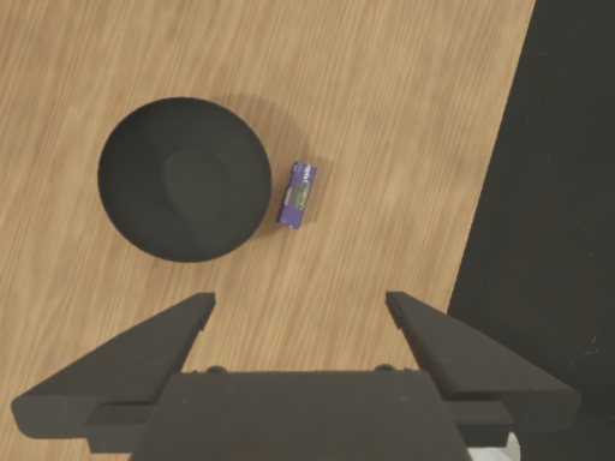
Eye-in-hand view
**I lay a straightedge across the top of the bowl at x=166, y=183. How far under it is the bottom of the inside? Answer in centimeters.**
3.8

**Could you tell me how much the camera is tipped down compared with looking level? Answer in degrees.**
77

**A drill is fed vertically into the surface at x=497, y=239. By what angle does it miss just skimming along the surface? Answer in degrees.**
0

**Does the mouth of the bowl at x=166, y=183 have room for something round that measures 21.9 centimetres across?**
Nope

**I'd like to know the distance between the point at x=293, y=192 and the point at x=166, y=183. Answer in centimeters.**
11.6

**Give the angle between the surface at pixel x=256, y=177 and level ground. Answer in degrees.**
47

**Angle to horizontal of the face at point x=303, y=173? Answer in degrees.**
0

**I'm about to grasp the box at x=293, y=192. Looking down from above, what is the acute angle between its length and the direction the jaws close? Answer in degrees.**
73

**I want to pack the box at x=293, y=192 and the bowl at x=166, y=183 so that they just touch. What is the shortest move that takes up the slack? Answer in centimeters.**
1.9

